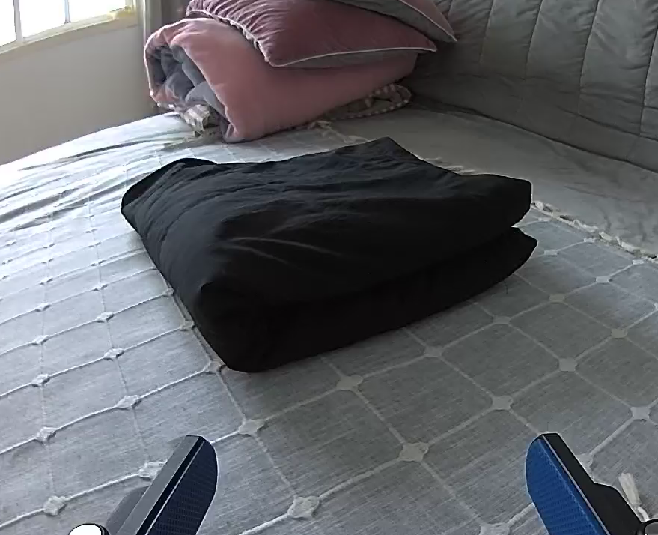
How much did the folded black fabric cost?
Can't tell from the photo.

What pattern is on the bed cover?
It has a grid of pale lines with small diamond shapes where they cross.

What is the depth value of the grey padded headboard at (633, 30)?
66.8 centimeters

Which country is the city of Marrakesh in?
Morocco

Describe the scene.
A folded black fabric item lies on a bed with a grey patterned cover. Behind it are a rolled pink blanket and some cushions, next to a grey padded surface. Part of a window shows at the upper left, and two gripper fingers are visible at the bottom.

